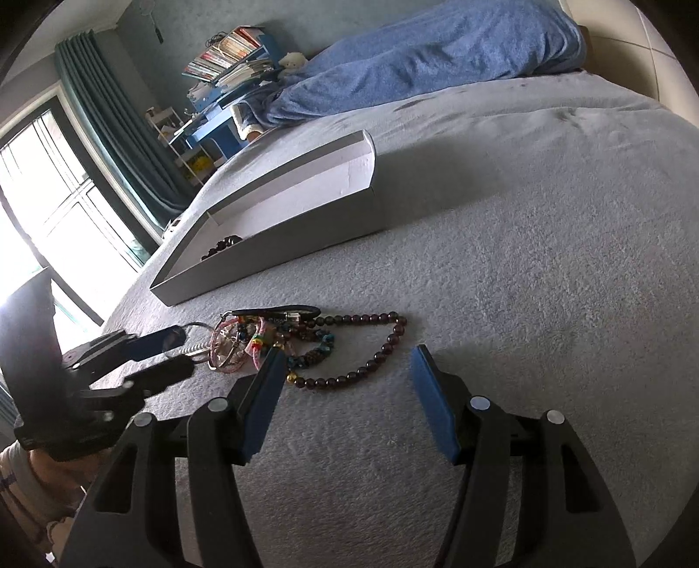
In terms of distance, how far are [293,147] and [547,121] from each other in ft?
1.904

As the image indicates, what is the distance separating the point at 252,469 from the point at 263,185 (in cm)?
36.4

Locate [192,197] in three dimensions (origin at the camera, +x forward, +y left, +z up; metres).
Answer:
(1.875, 1.277, 0.738)

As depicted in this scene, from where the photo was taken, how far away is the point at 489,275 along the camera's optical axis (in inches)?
5.19

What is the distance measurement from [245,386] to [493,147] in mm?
300

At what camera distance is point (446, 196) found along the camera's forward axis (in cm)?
20.0

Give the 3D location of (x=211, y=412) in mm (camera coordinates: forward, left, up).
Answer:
(66, 40, -38)

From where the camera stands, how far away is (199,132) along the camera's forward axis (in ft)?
4.511

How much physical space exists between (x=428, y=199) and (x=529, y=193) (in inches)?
3.34

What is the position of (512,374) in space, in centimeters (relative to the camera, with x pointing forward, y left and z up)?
(9.3, -7.0, -3.7)

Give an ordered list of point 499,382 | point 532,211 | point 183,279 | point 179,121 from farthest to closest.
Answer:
1. point 179,121
2. point 183,279
3. point 532,211
4. point 499,382

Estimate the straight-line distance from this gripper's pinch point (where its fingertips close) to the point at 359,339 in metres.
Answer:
0.017

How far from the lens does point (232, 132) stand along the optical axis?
173.6cm

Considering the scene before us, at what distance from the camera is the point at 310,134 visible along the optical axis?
66.1cm

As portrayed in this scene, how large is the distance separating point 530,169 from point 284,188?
12.56 inches

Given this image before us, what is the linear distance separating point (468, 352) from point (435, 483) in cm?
5.9

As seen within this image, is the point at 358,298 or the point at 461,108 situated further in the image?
the point at 461,108

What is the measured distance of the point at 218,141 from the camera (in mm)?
1629

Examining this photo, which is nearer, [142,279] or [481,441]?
[481,441]

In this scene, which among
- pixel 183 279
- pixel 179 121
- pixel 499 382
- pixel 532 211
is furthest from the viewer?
pixel 179 121

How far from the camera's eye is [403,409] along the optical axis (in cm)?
10.5

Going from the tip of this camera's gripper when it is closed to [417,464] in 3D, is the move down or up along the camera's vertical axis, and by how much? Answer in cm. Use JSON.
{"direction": "down", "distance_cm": 3.3}

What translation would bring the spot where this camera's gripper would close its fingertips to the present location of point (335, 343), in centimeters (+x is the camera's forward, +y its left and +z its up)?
(1.8, 0.7, 0.5)

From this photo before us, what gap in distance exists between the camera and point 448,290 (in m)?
0.138

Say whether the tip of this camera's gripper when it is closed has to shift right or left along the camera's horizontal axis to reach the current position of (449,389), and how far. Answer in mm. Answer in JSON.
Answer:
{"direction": "right", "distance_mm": 34}

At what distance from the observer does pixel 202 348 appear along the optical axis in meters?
0.198
